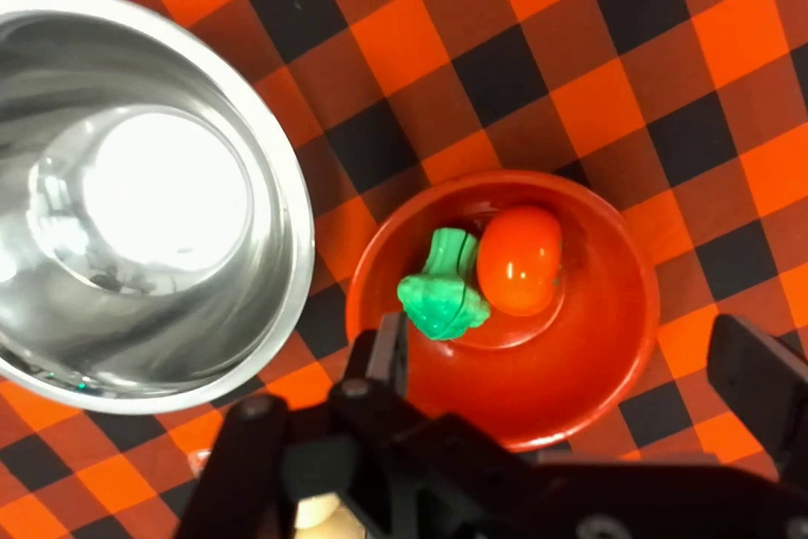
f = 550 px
**Question:** How wide is the shiny red tomato, so I know how far to open the claw?
**Answer:** 1.7 inches

**Question:** Next: the red bowl at (533, 373) or the shiny red tomato, which is closer to the camera?
**Answer:** the shiny red tomato

